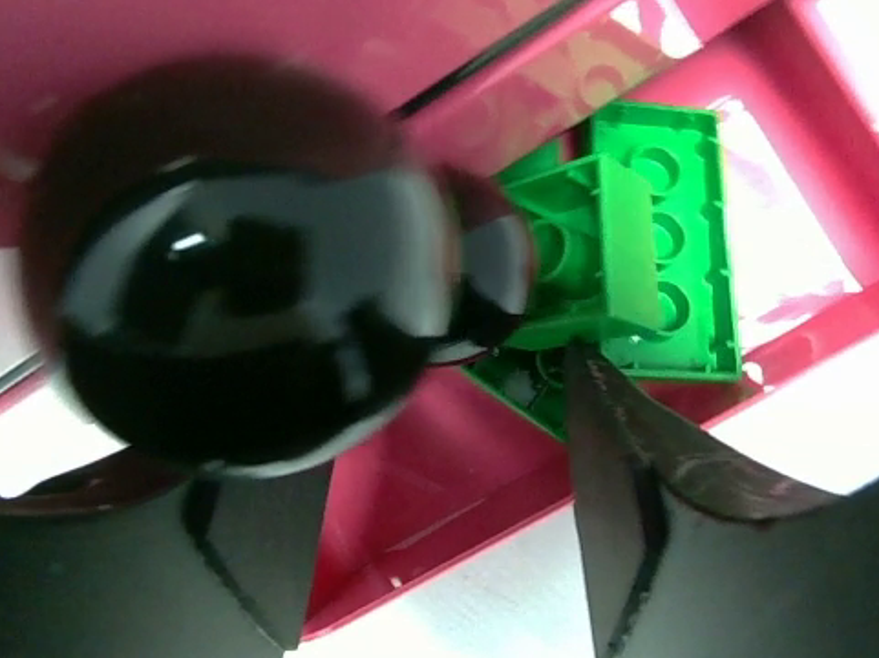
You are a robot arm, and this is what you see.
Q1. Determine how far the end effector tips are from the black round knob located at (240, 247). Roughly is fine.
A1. 11 centimetres.

